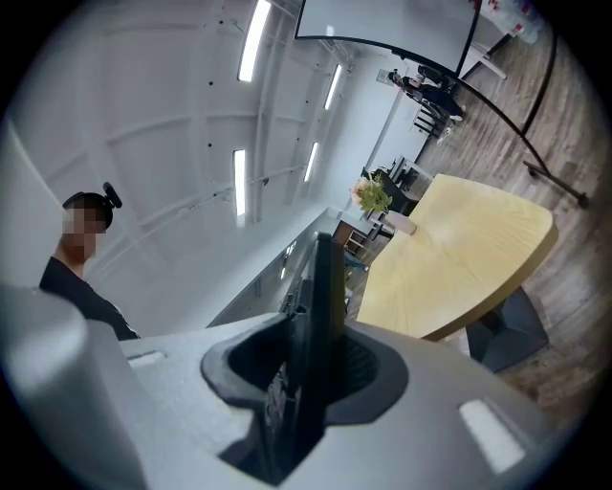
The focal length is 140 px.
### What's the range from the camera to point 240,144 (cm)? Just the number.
263.4

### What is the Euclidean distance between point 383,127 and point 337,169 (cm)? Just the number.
222.7

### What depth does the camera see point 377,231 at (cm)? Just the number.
168.0

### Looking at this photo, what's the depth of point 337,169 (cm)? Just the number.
511.3

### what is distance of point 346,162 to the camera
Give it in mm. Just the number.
4794

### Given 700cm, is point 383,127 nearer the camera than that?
Yes.

